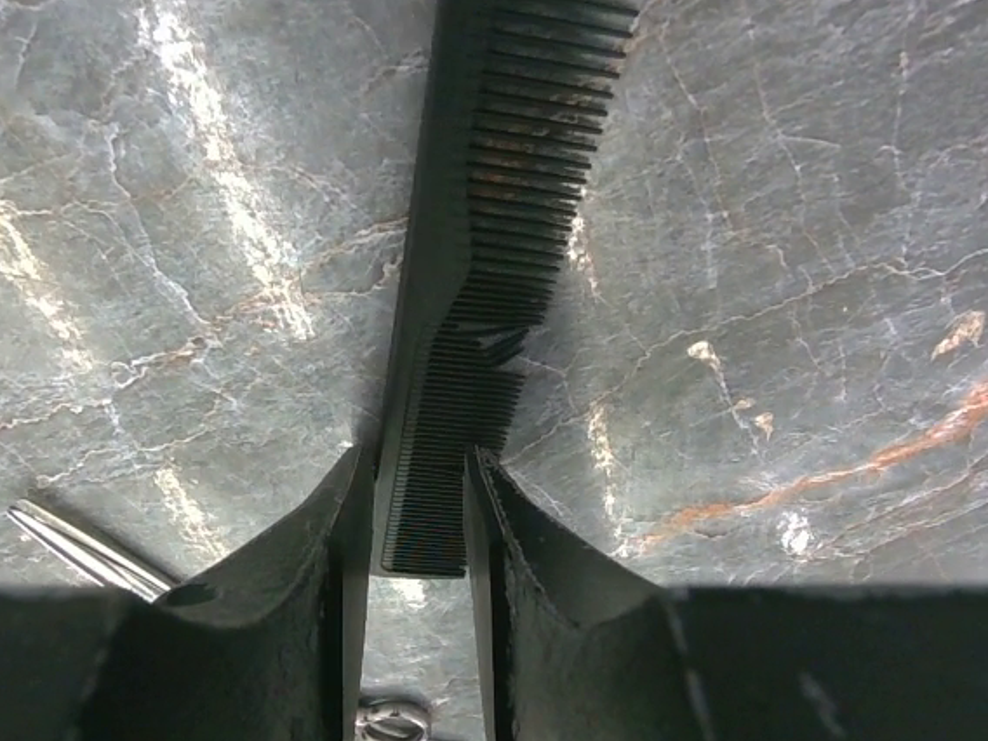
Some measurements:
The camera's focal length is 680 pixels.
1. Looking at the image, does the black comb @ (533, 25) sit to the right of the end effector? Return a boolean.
True
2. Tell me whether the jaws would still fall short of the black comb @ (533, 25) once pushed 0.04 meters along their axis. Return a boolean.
False
